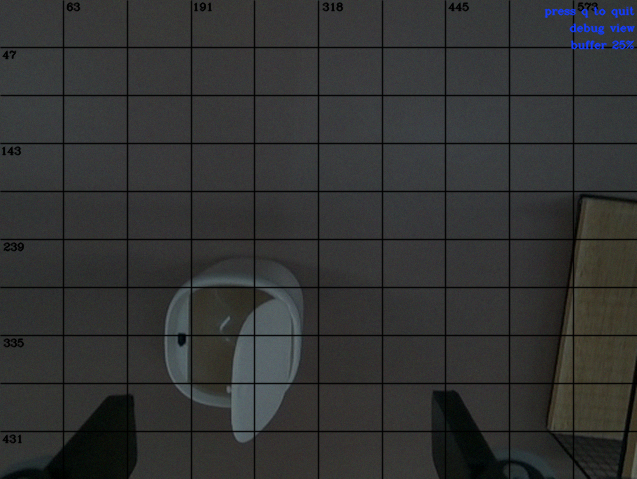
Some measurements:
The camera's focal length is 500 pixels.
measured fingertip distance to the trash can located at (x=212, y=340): 42.9 centimeters.
